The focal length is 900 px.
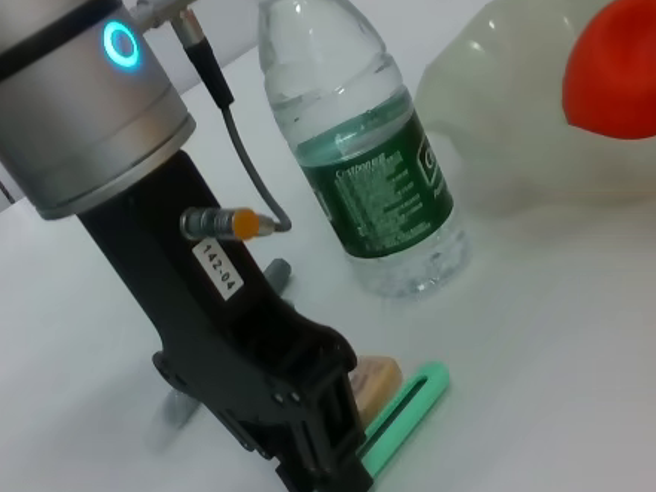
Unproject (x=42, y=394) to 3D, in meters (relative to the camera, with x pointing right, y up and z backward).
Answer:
(-0.165, -0.086, -0.517)

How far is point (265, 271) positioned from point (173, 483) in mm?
139

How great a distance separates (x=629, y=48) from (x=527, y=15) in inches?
4.45

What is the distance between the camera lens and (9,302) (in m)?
0.65

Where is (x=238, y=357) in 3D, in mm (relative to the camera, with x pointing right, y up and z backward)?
(-28, -35, -280)

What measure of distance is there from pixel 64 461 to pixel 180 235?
0.755 ft

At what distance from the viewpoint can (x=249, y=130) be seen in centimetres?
72.7

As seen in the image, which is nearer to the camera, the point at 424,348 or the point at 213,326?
the point at 213,326

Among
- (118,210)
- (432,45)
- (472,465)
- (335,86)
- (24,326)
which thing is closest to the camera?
(118,210)

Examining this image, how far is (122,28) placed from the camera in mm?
255

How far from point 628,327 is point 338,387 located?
0.14m

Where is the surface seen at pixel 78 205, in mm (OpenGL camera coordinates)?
(-73, 12, -259)

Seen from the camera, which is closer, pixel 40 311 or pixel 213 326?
pixel 213 326

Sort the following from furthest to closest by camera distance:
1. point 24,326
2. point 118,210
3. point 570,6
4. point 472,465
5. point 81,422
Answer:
point 24,326, point 570,6, point 81,422, point 472,465, point 118,210

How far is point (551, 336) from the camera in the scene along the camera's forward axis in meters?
0.38

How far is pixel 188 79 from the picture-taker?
0.90 meters

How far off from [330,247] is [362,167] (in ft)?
0.40

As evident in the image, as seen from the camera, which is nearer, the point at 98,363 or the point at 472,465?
the point at 472,465

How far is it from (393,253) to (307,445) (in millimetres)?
147

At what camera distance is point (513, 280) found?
1.372ft

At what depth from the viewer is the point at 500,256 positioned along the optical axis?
1.433 ft

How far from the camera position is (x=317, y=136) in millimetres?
397

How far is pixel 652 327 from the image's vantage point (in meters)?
0.36
